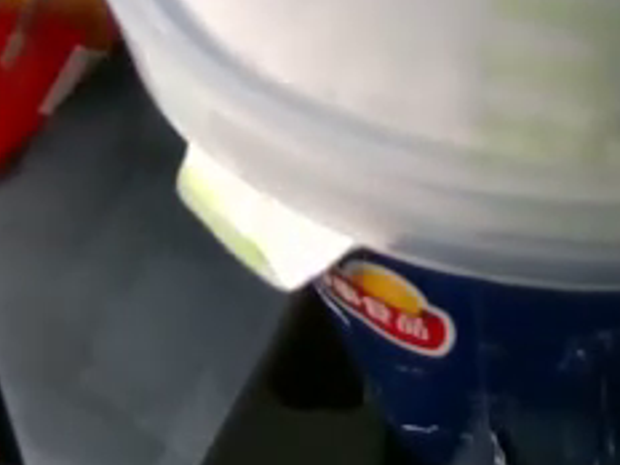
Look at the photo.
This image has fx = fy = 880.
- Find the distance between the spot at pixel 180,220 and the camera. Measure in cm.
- It's 32.1 centimetres away.
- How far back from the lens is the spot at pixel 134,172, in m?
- The camera is 0.338 metres from the spot at pixel 134,172.
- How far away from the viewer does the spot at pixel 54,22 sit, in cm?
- It's 34.7 centimetres away.
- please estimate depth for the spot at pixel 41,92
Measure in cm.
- The camera is 35.9 centimetres from the spot at pixel 41,92.
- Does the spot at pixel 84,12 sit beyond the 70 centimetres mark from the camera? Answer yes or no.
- no
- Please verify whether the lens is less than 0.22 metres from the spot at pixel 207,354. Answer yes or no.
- no
